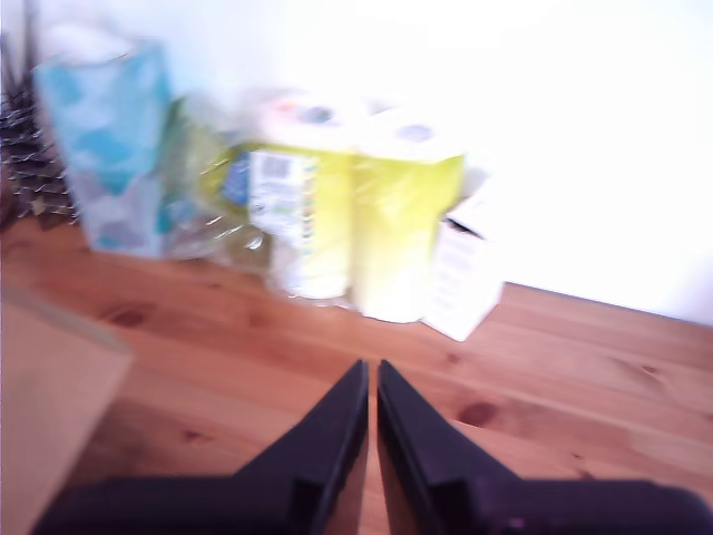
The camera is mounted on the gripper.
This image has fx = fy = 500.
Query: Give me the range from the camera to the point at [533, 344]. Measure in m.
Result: 0.584 m
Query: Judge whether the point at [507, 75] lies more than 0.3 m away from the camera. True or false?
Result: True
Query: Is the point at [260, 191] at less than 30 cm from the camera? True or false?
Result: False
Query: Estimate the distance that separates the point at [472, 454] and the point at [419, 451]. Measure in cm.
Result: 0.9 cm
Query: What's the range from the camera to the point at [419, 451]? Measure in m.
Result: 0.085 m
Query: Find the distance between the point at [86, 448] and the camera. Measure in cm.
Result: 46.2 cm
